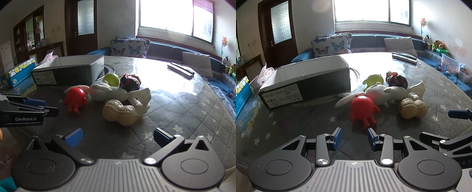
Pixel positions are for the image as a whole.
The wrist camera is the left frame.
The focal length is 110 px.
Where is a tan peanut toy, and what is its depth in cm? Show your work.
Position in the image: (119, 113)
Edges: (103, 107), (138, 119)
Apparent size = √((138 − 103)² + (119 − 107)²) = 37 px
Physical size ≈ 7.1 cm
Distance = focal length × physical size / apparent size = 110 × 7.1 / 37 = 21.1 cm
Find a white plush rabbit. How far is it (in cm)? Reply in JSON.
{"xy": [112, 92], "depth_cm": 24.9}
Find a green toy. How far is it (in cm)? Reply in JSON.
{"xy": [111, 79], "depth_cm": 30.4}
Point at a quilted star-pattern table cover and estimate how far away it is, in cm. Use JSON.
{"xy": [184, 106], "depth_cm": 26.8}
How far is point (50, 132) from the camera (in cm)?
19.7
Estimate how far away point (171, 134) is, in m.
0.194
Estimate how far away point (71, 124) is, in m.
0.218
